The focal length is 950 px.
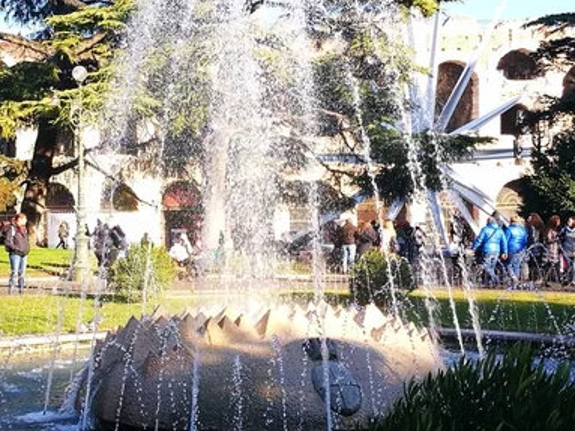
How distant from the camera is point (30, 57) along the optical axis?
97.4 feet

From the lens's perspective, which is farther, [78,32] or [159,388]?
[78,32]

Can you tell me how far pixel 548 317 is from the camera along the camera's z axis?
1362 cm

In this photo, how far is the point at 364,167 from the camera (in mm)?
26984

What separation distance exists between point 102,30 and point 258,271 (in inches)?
351

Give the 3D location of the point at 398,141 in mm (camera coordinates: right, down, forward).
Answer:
(2899, -1923, 24977)

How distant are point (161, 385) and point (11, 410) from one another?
2.05m

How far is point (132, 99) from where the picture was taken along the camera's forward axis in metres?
25.2

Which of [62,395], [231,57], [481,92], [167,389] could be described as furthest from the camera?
[481,92]

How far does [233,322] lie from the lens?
6166mm

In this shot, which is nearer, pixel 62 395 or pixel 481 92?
pixel 62 395

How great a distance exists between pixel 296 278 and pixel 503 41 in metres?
26.1

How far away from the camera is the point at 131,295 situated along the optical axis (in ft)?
50.7

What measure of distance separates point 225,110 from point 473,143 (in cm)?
669

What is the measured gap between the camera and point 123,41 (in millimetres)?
25119

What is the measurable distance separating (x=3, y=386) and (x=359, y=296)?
6.54 m

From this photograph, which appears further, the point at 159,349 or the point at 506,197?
the point at 506,197

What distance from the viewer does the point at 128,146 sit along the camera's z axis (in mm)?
28894

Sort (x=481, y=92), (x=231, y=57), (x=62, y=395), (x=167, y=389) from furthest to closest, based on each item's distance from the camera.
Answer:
(x=481, y=92) > (x=231, y=57) > (x=62, y=395) > (x=167, y=389)

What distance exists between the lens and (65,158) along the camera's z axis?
1395 inches

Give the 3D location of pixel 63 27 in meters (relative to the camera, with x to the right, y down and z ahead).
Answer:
(-5.85, -4.91, 24.66)

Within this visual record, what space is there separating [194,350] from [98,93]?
1899cm

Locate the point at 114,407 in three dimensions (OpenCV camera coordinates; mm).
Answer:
(-1126, 1253, 6171)
